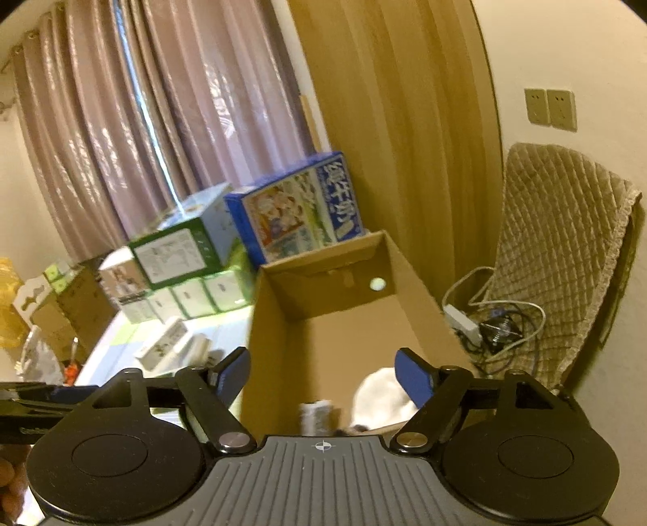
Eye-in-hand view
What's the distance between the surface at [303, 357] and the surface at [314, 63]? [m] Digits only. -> 0.654
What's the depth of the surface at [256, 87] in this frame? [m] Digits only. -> 1.286
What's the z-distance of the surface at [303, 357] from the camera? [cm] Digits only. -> 47.9
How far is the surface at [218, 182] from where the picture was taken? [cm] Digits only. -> 149.5
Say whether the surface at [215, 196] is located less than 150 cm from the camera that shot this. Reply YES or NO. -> YES
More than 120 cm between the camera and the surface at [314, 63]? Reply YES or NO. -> NO
